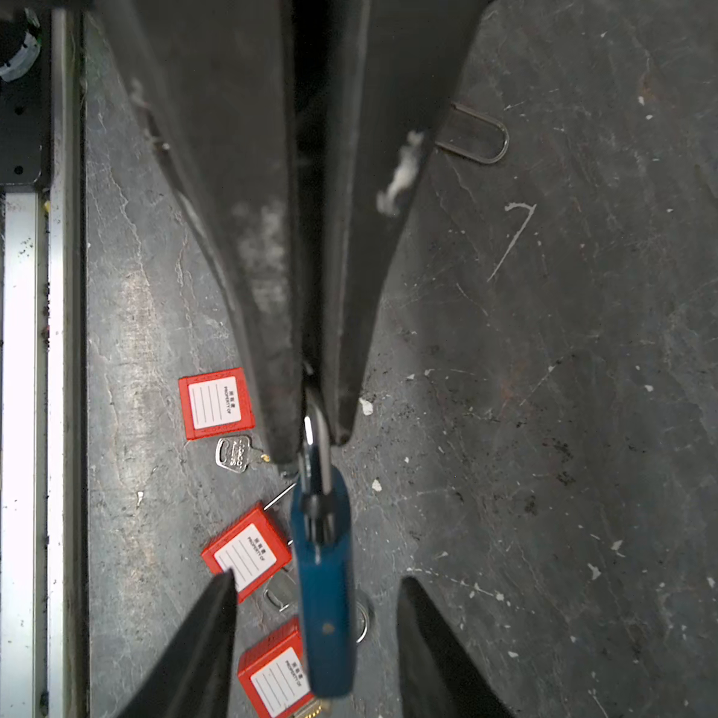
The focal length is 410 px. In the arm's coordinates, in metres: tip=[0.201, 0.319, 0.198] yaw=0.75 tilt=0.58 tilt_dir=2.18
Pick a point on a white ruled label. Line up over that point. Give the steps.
White ruled label: at (242, 556)
Spot straight below the gripper: (312, 595)
Gap right in the picture ≈ -0.028 m
Gap up in the picture ≈ -0.046 m, after correcting for the viewing angle (in raw pixels, the point is above the landing spot)
Picture right, in the arm's axes = (cos(yaw), sin(yaw)) = (cos(0.75), sin(0.75)) = (0.732, 0.682)
Picture up, in the arm's axes = (-sin(yaw), cos(yaw)) = (-0.682, 0.732)
Move = gap right * picture right + gap up * picture up = -0.028 * (0.732, 0.682) + (-0.046) * (-0.682, 0.732) = (0.011, -0.053) m
Target = tip + move = (0.201, 0.319) + (0.011, -0.053) = (0.212, 0.266) m
Distance to move = sqrt(0.011^2 + (-0.053)^2) = 0.054 m
Lined up to begin with (within 0.02 m)? 0.054 >= 0.02, so no
